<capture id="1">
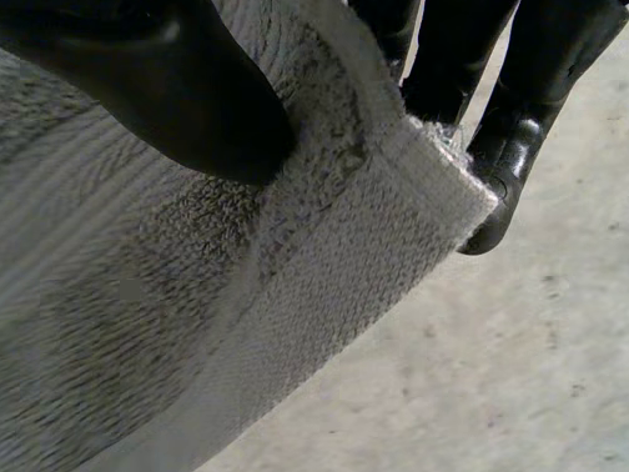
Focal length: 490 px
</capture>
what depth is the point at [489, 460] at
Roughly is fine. Around 23 inches.
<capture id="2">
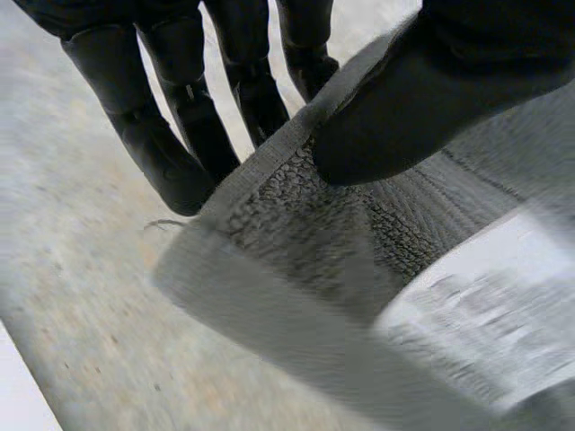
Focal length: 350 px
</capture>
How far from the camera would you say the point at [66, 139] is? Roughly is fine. Maybe 23 inches.
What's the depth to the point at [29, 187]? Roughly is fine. I'd estimate 22 inches.
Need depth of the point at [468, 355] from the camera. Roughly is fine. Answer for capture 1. The depth is 24 inches.
